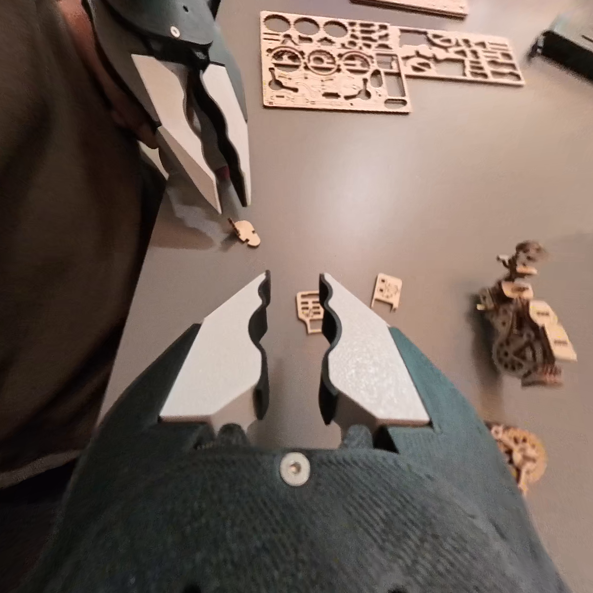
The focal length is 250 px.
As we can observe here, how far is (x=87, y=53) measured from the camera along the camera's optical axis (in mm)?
191

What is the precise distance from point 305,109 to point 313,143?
4.8cm

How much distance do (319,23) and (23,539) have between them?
0.528m

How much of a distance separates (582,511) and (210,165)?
396 mm

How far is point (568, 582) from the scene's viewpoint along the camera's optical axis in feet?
0.539

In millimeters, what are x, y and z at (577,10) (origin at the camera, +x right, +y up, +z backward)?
(437, 445, -386)

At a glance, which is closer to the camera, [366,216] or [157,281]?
[157,281]

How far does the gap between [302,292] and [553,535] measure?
243mm

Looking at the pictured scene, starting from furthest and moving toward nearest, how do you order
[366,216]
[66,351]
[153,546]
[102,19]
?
[366,216] → [66,351] → [102,19] → [153,546]

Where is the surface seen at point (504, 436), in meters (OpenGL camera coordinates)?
(0.146, -0.097, -0.174)

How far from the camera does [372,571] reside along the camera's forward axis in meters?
0.038

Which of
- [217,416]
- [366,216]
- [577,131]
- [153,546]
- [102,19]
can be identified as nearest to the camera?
[153,546]

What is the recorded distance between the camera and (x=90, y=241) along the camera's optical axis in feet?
0.643

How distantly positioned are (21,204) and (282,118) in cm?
23.3

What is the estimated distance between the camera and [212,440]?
65 millimetres

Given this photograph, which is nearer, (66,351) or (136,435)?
(136,435)

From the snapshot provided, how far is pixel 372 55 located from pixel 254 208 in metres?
0.255

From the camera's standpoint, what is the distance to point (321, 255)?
22.2cm

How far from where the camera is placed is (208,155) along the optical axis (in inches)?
8.78

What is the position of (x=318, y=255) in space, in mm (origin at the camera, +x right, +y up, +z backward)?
(20, 37, -221)

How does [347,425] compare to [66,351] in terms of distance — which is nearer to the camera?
[347,425]

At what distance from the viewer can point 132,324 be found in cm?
18.9

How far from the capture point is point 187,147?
173mm
